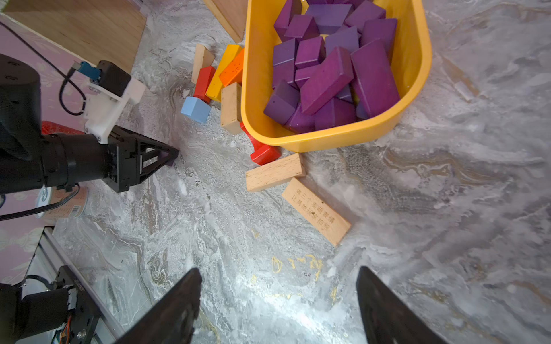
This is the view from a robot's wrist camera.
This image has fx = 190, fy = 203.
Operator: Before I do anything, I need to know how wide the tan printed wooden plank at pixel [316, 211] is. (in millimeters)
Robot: Around 25 millimeters across.
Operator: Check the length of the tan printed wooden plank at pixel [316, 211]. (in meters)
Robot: 0.074 meters, roughly.
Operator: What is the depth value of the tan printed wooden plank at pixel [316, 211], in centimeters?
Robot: Depth: 19.6 centimeters.
